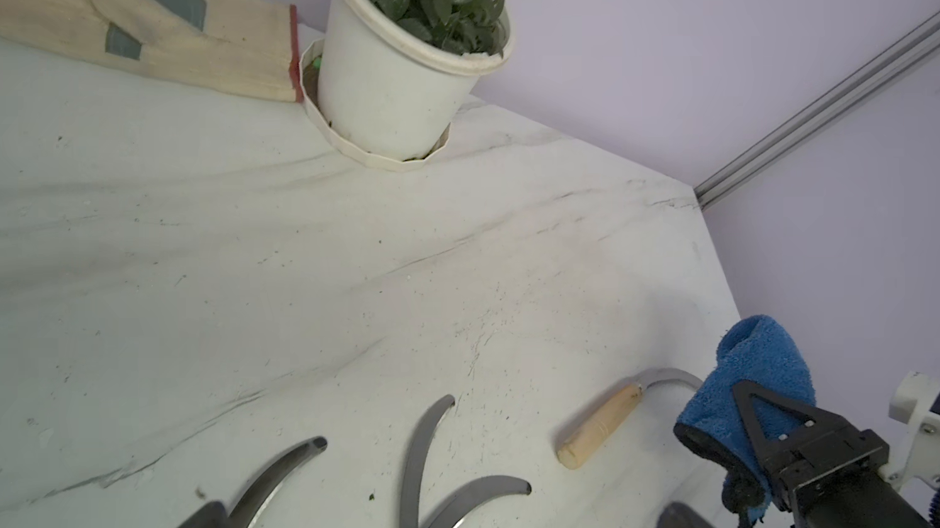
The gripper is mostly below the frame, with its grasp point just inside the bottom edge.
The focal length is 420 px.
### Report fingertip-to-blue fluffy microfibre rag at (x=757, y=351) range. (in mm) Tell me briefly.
401 mm away.

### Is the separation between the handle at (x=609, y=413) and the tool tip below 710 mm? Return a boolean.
true

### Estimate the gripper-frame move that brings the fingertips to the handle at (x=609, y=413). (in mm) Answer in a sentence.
The hand-frame displacement from the fingertips to the handle at (x=609, y=413) is 154 mm right, 201 mm down and 252 mm forward.

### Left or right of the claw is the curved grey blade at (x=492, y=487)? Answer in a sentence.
For the curved grey blade at (x=492, y=487), it's right.

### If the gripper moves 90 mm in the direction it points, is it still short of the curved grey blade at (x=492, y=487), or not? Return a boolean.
true

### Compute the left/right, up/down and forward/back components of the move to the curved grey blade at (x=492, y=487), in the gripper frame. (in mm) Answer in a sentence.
It's 33 mm right, 205 mm down and 177 mm forward in the gripper's frame.

